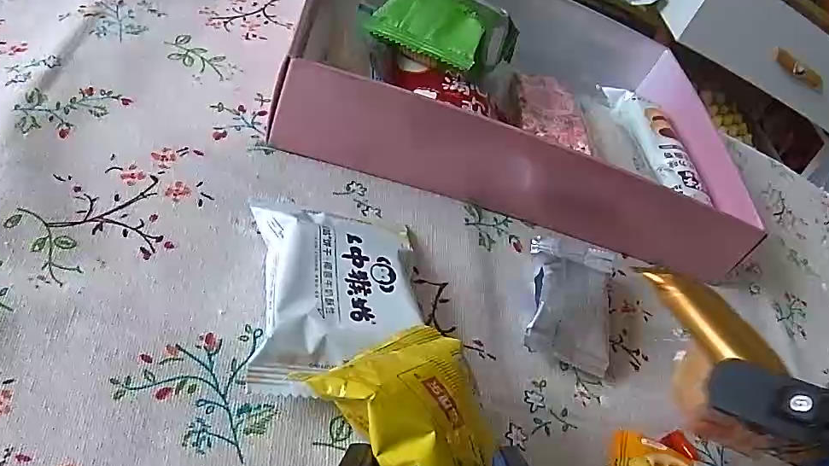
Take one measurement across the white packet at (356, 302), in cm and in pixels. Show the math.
Physical span: about 4.7 cm
Edge pixels: (266, 299), (417, 305)
Span in pixels = sqrt((417 - 266)^2 + (305 - 299)^2) = 151 px
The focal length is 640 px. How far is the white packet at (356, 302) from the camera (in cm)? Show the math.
Distance = focal length * physical span / span in pixels = 640 * 4.7 / 151 = 19.9 cm
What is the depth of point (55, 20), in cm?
24.2
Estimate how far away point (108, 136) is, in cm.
21.4
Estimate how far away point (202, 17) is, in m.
0.283
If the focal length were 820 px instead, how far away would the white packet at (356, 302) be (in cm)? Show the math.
Distance = focal length * physical span / span in pixels = 820 * 4.7 / 151 = 25.5 cm
